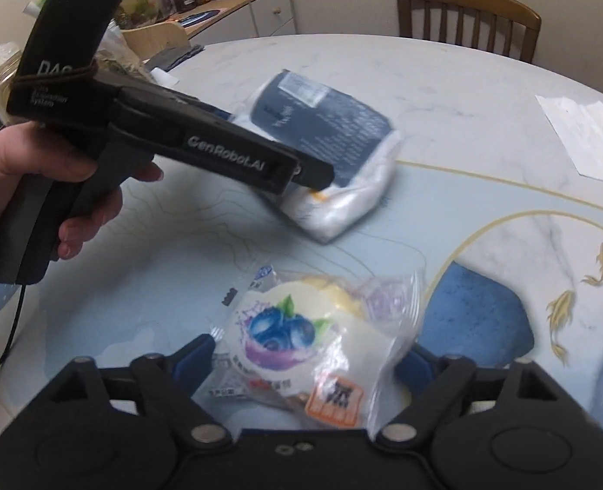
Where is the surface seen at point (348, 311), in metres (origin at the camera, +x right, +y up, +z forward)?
(0.017, -0.024, 0.113)

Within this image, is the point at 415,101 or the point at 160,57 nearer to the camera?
the point at 415,101

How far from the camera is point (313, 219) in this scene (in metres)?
0.193

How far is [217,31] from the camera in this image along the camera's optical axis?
1.925 feet

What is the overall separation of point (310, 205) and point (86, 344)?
0.184 meters

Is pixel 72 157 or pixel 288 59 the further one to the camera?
pixel 288 59

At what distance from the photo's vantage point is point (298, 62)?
14.78 inches

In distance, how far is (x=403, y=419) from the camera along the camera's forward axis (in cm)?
5.8

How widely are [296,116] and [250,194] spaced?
71mm

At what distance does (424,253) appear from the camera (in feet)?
0.619

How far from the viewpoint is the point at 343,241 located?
20.2cm

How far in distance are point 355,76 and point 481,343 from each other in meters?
0.308

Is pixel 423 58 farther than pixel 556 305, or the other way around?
pixel 423 58

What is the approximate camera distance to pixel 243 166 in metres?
0.137

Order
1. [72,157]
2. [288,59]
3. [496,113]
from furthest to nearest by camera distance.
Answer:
[288,59] → [496,113] → [72,157]

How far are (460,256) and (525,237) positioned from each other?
56 millimetres

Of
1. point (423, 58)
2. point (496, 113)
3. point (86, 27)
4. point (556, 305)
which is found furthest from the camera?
point (423, 58)

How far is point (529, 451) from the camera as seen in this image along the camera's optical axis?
0.131 feet

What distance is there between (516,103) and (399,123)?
157mm

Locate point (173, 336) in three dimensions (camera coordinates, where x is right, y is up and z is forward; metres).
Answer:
(-0.078, -0.055, 0.181)

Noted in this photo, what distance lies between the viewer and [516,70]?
0.324m

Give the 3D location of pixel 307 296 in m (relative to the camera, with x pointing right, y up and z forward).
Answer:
(0.002, -0.020, 0.125)

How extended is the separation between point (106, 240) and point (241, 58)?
13.16 inches
